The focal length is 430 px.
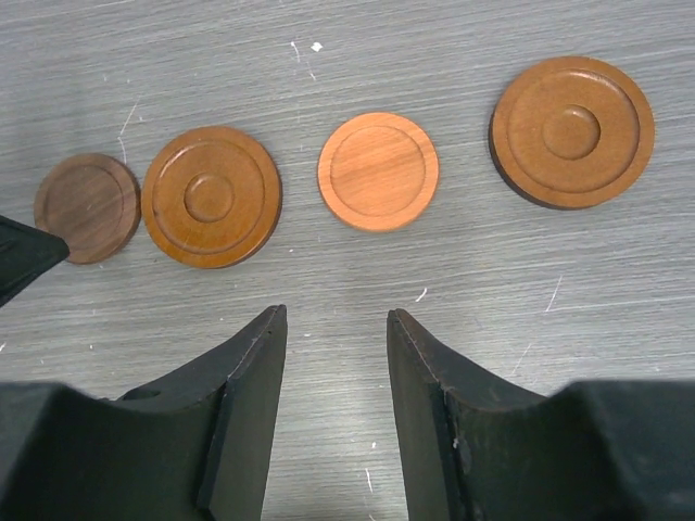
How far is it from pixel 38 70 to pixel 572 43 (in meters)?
0.432

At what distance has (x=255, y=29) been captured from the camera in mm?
341

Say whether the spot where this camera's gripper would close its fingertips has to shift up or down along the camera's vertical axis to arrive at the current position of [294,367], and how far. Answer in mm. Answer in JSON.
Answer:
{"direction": "down", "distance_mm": 57}

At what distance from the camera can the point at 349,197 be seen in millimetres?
315

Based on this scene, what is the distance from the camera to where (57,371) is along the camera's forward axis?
0.333 m

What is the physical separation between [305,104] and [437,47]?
0.359ft

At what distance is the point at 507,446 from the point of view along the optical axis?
0.049 m

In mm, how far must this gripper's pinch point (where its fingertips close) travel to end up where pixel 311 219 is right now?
182

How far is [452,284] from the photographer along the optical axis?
307 millimetres

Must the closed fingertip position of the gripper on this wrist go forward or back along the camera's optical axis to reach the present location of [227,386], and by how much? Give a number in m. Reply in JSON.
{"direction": "back", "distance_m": 0.071}

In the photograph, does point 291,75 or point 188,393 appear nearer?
point 188,393

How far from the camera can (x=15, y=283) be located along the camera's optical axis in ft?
0.775

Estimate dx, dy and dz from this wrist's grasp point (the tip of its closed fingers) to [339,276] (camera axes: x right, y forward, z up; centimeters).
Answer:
(0.0, 16.7, 1.0)

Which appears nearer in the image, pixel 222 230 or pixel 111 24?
pixel 222 230

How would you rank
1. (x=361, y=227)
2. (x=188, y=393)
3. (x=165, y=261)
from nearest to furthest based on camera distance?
(x=188, y=393) < (x=361, y=227) < (x=165, y=261)

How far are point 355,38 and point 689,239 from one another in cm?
28.3

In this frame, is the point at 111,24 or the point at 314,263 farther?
the point at 111,24

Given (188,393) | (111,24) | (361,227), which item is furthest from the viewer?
(111,24)

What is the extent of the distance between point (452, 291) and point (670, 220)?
0.522 feet

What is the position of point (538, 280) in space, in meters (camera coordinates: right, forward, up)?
(0.139, 0.301, -0.011)

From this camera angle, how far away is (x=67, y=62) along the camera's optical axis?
35.7cm

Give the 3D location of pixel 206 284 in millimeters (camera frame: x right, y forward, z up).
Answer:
(-103, 326, -15)

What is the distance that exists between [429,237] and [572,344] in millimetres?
124

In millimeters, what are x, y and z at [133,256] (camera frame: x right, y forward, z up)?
(-164, 334, 7)

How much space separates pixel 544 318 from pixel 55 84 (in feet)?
1.417

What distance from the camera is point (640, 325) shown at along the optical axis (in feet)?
0.955

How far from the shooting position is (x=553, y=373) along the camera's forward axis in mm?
294
